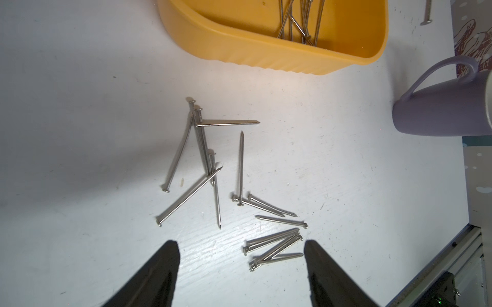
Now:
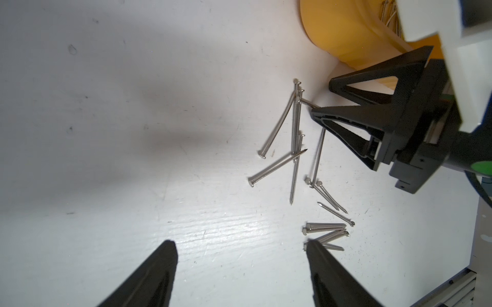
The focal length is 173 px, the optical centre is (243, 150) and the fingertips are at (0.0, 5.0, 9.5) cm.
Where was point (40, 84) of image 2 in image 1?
out of view
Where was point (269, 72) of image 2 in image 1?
[153, 99]
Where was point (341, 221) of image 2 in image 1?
[291, 226]
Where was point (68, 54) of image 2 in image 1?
out of view
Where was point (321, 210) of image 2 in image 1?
[262, 223]
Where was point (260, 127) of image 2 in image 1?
[158, 160]
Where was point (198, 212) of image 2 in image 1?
[99, 271]
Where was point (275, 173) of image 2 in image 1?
[190, 202]
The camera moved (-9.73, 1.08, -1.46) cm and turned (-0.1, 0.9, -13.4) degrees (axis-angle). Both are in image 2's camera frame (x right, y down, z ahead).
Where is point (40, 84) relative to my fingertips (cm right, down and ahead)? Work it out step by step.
In image 1: out of view, so can't triangulate
Depth by eye ~ 10.5 cm
Right of the camera ~ -12.4 cm
Down from the camera ~ -3.8 cm
Offset = (right, down, depth) - fingertips = (-12.4, -3.8, 10.5) - (0.0, 5.0, 9.5) = (-12.4, -8.8, 1.0) cm
Between the fingers? no
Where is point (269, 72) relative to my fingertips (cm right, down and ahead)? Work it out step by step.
In image 1: (153, 99)
Lens distortion: small
Corrected for the turn = (153, 99) rotated by (0.1, -0.9, 13.4) degrees = (164, 78)
Disparity in x = 164 - 269 = -105 px
Pixels from centre = 164 - 243 = -79 px
Depth = (focal length * move right - pixels from centre * move ahead) / disparity = (173 * (-9.73) - (-79) * (-1.46)) / (-105) = (-1683.29 - 115.34) / (-105) = -1798.63 / (-105) = 17.1 cm
Right of the camera ~ 2.5 cm
Down from the camera ~ -7.2 cm
Offset = (right, down, depth) - fingertips = (2.5, -7.2, 17.1) - (0.0, 5.0, 9.5) = (2.5, -12.2, 7.6) cm
Between the fingers? no
